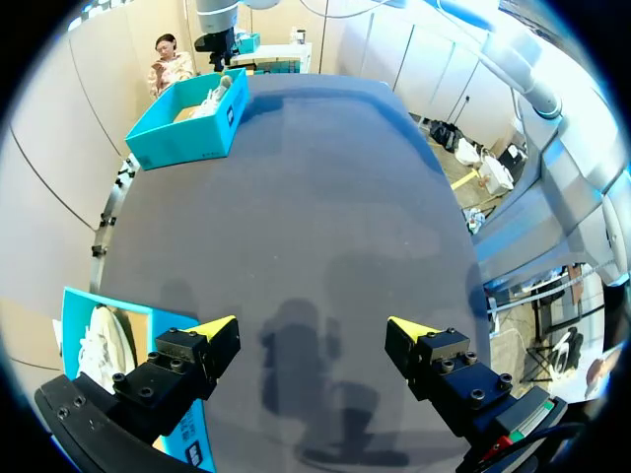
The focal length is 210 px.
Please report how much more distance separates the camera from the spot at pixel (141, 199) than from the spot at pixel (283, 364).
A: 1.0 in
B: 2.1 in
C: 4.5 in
C: 4.5 in

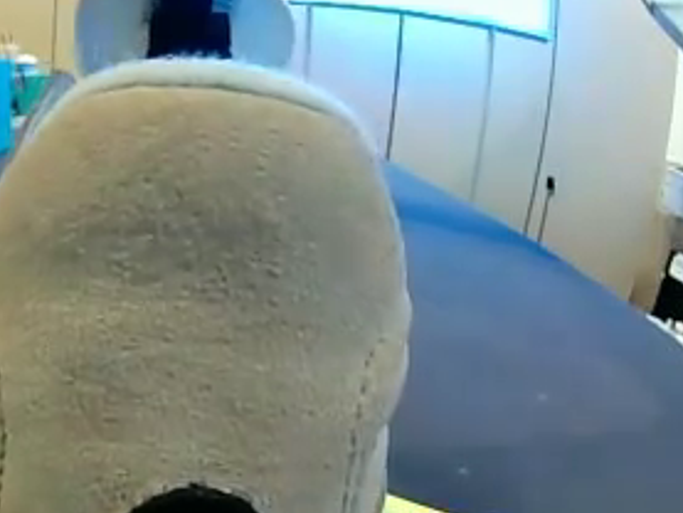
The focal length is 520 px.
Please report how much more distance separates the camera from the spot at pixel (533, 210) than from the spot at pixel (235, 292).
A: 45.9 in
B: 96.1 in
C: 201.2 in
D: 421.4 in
B: 96.1 in

